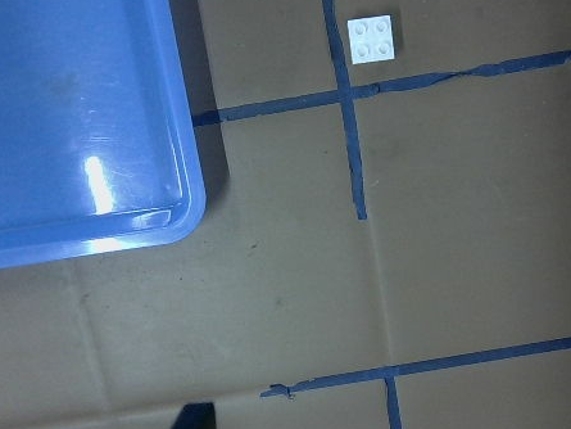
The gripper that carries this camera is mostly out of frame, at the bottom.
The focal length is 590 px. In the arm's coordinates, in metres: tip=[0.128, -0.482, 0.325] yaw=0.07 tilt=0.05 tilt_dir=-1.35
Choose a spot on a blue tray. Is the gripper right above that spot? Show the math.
Blue tray: pixel (67, 147)
Going straight down, the gripper lands at: (363, 212)
Error right in the picture ≈ -0.233 m
Error up in the picture ≈ 0.058 m
Picture right, in the arm's axes = (cos(yaw), sin(yaw)) = (cos(0.07), sin(0.07)) = (0.998, 0.070)
Picture up, in the arm's axes = (-sin(yaw), cos(yaw)) = (-0.070, 0.998)
Move = error right × picture right + error up × picture up = -0.233 × (0.998, 0.070) + 0.058 × (-0.070, 0.998) = (-0.237, 0.042) m
Target = tip + move = (0.128, -0.482) + (-0.237, 0.042) = (-0.109, -0.440) m
Length of the move = √((-0.237)² + 0.042²) = 0.241 m
Lined up (within 0.02 m)? 0.241 ≥ 0.02, so no
